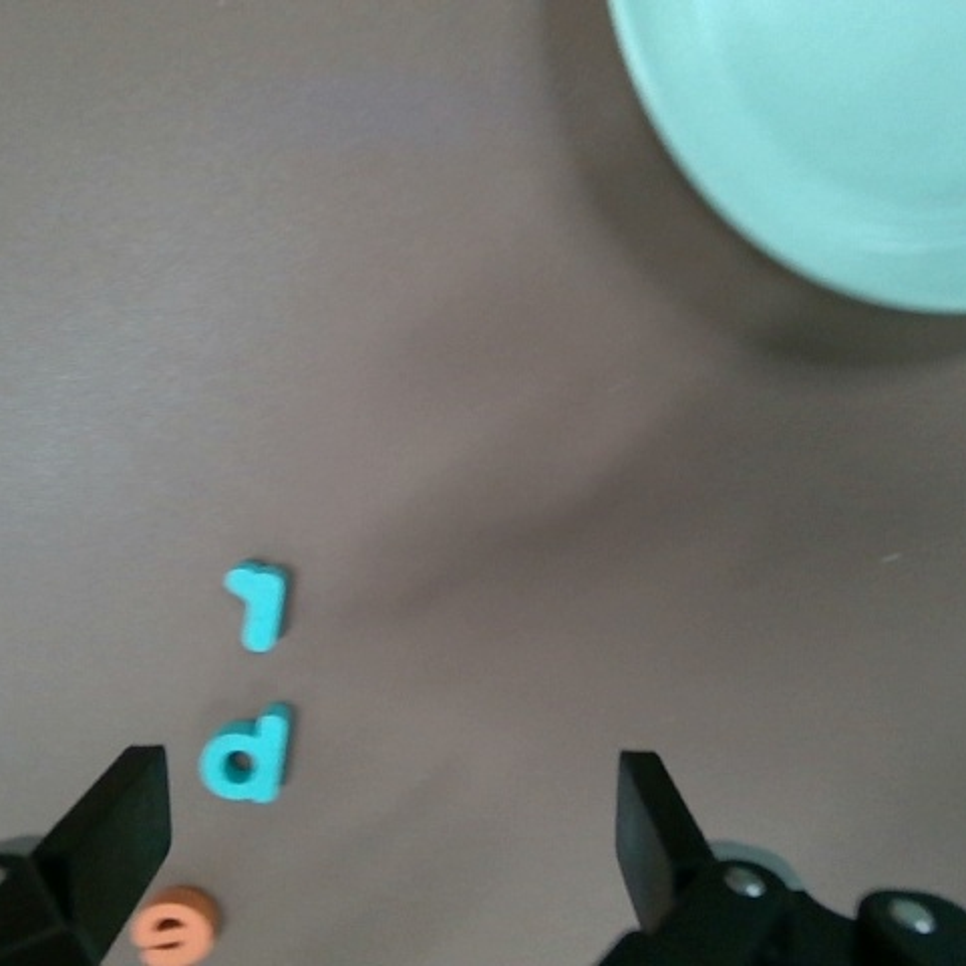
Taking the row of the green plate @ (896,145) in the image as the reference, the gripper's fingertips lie below it.
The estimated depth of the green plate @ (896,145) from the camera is 21.2 cm.
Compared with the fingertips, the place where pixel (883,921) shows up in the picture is lower.
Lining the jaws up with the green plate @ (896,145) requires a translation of 13.4 cm right and 14.7 cm up.
